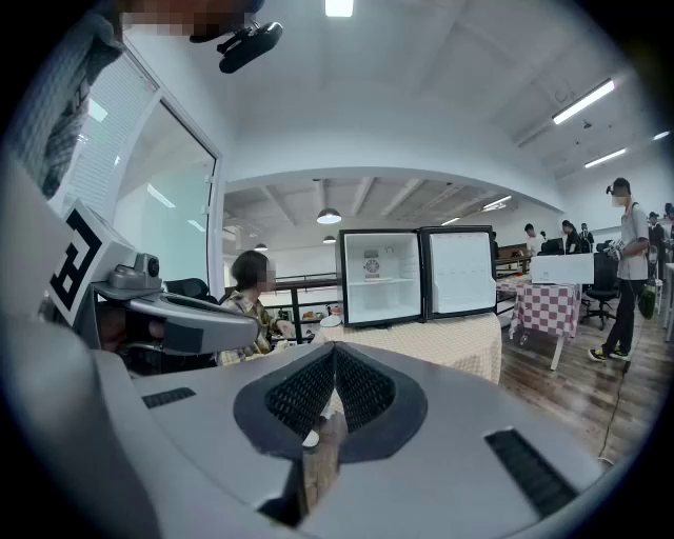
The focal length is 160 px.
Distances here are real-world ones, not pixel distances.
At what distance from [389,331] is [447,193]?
492.0 centimetres

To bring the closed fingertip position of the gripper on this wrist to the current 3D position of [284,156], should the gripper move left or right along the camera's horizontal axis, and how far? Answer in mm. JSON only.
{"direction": "left", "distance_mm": 566}

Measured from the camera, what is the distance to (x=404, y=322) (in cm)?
76.7

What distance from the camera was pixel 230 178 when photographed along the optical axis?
1.45m

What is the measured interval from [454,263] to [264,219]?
4769 mm

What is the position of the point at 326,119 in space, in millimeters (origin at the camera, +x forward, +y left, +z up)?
(1527, 124, 1765)

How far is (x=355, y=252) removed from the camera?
0.95 m

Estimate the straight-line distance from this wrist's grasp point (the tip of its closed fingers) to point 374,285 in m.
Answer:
0.88

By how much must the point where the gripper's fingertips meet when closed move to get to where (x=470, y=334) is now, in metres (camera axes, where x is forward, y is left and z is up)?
(0.407, -0.557, -0.235)

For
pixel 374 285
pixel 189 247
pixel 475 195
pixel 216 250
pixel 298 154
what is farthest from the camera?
pixel 475 195

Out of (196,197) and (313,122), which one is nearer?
(196,197)

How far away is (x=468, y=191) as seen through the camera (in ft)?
11.55

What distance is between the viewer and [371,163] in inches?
60.77

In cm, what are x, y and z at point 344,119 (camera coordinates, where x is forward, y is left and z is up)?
(153.7, -9.4, 177.6)

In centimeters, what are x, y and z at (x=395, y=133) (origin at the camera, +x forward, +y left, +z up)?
(156.8, -72.0, 163.1)

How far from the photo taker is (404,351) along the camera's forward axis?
1.674 ft

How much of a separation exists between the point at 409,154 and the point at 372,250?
1515 millimetres

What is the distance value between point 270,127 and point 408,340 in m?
2.46

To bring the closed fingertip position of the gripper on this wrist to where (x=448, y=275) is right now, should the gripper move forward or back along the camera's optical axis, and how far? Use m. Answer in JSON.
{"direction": "forward", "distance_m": 0.579}

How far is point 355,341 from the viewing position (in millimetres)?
645

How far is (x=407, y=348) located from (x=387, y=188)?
4316mm

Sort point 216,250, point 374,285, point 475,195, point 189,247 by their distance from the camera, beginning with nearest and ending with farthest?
1. point 374,285
2. point 189,247
3. point 216,250
4. point 475,195

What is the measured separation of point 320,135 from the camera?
1.52m

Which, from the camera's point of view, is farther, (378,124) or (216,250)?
(378,124)

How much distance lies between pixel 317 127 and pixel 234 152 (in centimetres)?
103.7

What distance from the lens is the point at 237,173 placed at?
1.46m
